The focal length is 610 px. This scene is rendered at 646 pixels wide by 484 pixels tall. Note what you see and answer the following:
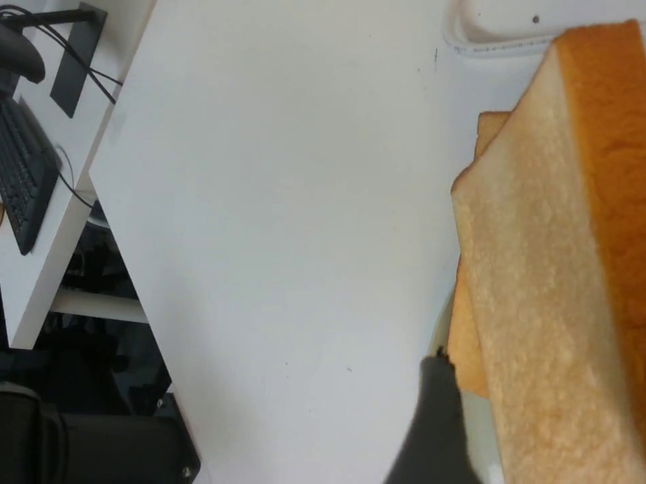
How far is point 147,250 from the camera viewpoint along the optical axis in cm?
60.6

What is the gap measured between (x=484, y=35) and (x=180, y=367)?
341mm

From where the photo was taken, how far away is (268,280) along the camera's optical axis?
0.42 metres

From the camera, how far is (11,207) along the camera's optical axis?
111.0 cm

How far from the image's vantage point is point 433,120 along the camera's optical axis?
13.04 inches

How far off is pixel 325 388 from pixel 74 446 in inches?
7.30

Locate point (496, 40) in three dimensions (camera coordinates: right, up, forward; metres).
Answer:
(0.086, 0.100, 0.301)

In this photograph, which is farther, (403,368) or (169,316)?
(169,316)

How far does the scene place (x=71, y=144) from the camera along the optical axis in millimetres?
977

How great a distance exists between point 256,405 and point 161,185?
0.29 meters

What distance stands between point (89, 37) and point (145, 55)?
0.960ft

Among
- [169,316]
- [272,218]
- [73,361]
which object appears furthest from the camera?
[73,361]

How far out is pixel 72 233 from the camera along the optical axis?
93.7cm

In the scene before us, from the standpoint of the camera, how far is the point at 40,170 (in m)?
1.01

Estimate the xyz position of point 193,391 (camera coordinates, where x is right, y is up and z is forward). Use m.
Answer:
(-0.099, -0.115, 0.472)

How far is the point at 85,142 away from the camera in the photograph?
0.93 meters

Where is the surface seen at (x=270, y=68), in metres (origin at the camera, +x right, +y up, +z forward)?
(-0.041, 0.138, 0.490)

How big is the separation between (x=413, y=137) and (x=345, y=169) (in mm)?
58

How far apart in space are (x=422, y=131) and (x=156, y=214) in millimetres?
350

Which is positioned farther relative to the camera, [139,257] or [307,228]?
[139,257]

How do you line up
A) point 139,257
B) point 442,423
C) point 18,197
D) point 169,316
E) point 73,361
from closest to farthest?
point 442,423, point 169,316, point 139,257, point 18,197, point 73,361

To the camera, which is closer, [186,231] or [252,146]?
[252,146]

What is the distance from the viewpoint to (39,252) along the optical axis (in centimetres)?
97.8
